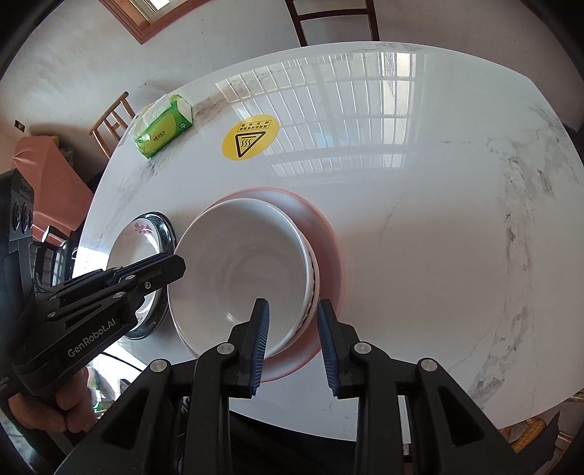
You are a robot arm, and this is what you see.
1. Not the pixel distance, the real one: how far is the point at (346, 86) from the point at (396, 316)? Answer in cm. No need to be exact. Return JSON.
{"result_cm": 35}
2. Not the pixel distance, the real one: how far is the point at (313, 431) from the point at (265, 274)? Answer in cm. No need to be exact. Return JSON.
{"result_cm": 18}
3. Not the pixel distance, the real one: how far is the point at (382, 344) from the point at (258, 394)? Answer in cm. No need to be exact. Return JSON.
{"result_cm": 14}
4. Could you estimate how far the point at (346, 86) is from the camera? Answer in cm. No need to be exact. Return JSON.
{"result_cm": 29}
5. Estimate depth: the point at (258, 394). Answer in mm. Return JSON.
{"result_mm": 207}
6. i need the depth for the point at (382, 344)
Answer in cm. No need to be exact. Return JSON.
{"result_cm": 19}
